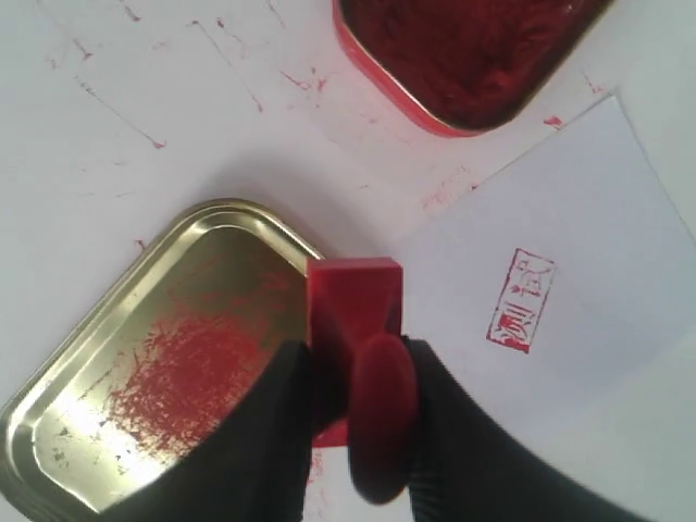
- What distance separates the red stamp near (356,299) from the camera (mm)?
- Estimated at 117 millimeters.
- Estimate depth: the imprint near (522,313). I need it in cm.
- Roughly 22.5 centimeters.
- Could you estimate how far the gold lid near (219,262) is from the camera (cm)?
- The gold lid near (219,262) sits about 20.2 centimeters away.
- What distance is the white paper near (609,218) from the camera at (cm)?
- Looks like 23.0 centimeters.
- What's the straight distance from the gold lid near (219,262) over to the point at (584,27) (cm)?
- approx 16.5 centimeters
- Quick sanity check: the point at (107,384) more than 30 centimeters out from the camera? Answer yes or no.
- no
